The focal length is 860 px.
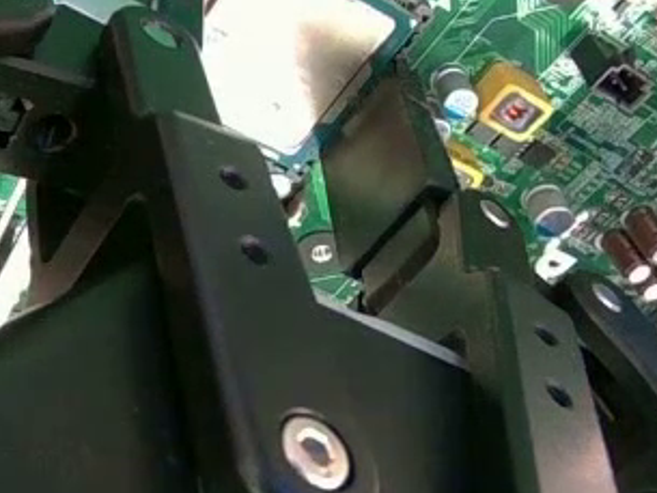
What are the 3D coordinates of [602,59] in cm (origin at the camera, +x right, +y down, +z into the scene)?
(4.8, -3.3, 15.6)

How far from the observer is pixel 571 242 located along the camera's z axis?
0.193m

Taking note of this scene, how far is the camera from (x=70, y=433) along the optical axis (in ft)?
0.212

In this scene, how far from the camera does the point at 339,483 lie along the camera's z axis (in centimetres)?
6.8

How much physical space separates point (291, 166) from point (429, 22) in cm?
3.7

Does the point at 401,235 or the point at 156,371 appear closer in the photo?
the point at 156,371

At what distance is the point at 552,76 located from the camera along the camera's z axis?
0.163m

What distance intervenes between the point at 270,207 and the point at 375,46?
0.066 meters

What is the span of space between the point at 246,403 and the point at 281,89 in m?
0.093

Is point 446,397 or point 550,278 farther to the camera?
point 550,278

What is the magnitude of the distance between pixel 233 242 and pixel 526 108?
0.092 metres

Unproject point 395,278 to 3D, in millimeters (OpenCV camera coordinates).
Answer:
(10, 5, 130)

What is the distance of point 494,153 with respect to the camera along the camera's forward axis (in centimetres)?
17.3

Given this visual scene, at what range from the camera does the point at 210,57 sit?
0.477 feet

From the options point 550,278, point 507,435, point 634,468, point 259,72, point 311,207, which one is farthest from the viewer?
point 550,278

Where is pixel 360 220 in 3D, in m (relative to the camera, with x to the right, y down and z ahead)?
(0.005, -0.004, 0.143)

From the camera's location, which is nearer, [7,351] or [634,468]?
[7,351]

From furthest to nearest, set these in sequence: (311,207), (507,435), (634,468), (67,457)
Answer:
(311,207) > (634,468) > (507,435) > (67,457)

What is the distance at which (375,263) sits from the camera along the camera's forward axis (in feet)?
0.447

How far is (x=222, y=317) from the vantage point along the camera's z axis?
74 mm

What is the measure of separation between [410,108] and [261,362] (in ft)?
0.270

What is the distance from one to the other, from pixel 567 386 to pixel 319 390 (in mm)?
35

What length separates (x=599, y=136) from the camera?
17.4 centimetres
